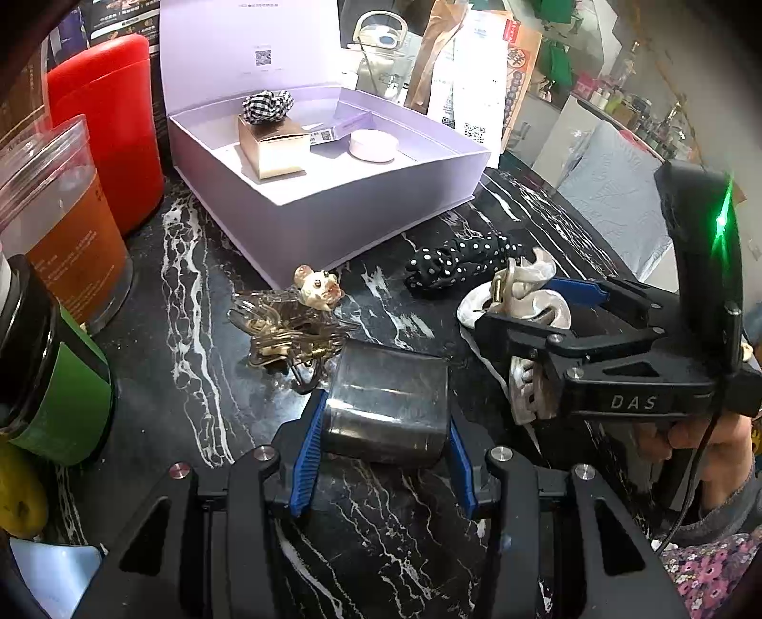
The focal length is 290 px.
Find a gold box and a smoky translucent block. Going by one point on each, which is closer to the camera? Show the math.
Gold box: at (274, 147), depth ≈ 18.6 cm
Smoky translucent block: at (388, 405), depth ≈ 9.7 cm
Compare the depths: 9.7 < 18.6
Closer to the camera: smoky translucent block
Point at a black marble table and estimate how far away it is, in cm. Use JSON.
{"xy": [190, 381], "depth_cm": 11.6}
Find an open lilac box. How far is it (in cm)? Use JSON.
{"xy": [333, 190], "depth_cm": 12.6}
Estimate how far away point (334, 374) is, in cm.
10.4
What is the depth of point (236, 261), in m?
0.162
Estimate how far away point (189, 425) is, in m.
0.105
